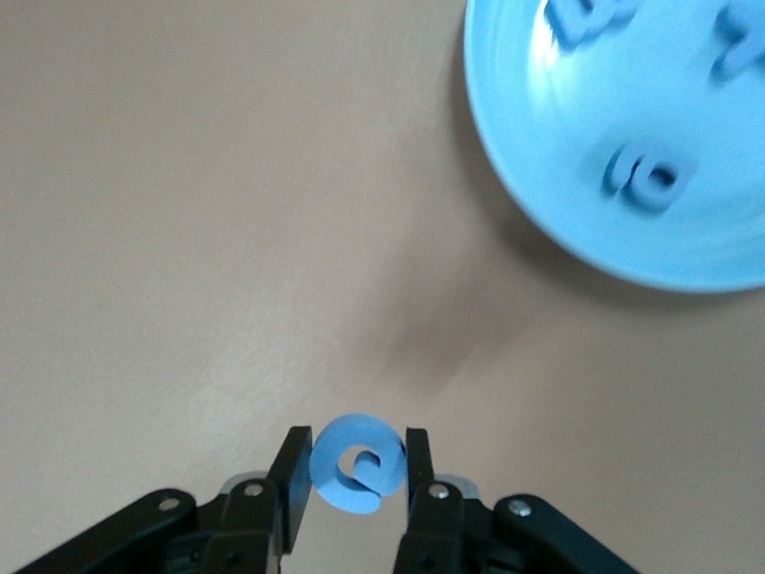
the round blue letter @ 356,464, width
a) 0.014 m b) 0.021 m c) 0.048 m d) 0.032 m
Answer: d)
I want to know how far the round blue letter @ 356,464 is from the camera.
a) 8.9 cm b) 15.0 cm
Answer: b)
